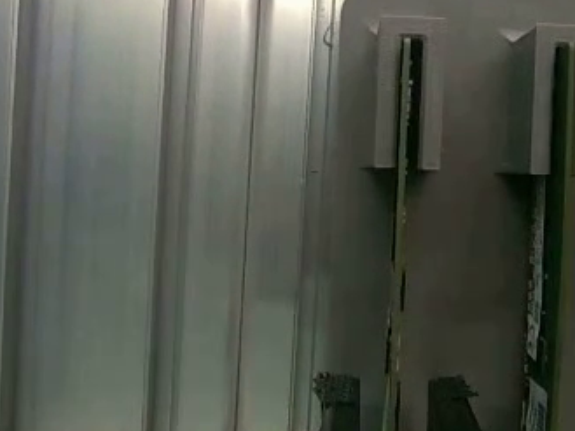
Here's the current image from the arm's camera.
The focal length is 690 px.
- Along the viewing direction, how far away is the surface at (535, 421) (centimetres)? Round it.
- About 17 cm
- Not the pixel distance, the real one: how far is the surface at (90, 424) from the surface at (69, 20) (centimetres)? Round it.
- About 11 cm
- How far into the scene is the surface at (411, 409), counting from the camera (centimetres)? Round it.
- About 18 cm
- Estimate the true distance between the surface at (411, 409) and the surface at (247, 102). Measure in centimetres. Round it.
- About 9 cm
- i need the depth for the surface at (116, 222)
Measure in centimetres. Round it.
- About 19 cm
